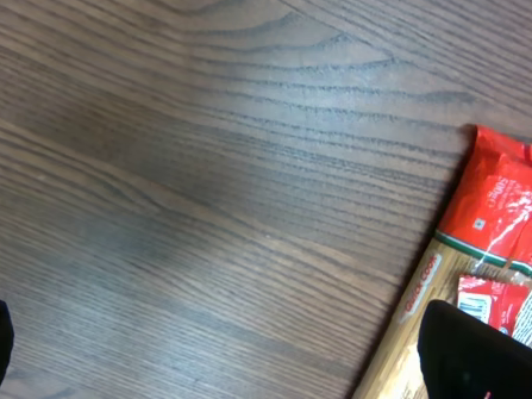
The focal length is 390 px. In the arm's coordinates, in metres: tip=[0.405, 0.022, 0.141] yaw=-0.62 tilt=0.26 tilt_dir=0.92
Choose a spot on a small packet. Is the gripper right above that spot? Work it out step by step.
Small packet: pixel (489, 299)
Going straight down, the gripper lands at: (206, 194)
Gap right in the picture: about 0.158 m
Gap up in the picture: about -0.052 m
Picture right, in the arm's axes = (cos(yaw), sin(yaw)) = (cos(-0.62), sin(-0.62)) = (0.814, -0.581)
Picture up, in the arm's axes = (-sin(yaw), cos(yaw)) = (0.581, 0.814)
Move = gap right * picture right + gap up * picture up = 0.158 * (0.814, -0.581) + (-0.052) * (0.581, 0.814) = (0.098, -0.134) m
Target = tip + move = (0.405, 0.022) + (0.098, -0.134) = (0.503, -0.112) m
Length of the move = sqrt(0.098^2 + (-0.134)^2) = 0.166 m
Lined up (within 0.02 m)? 0.166 >= 0.02, so no
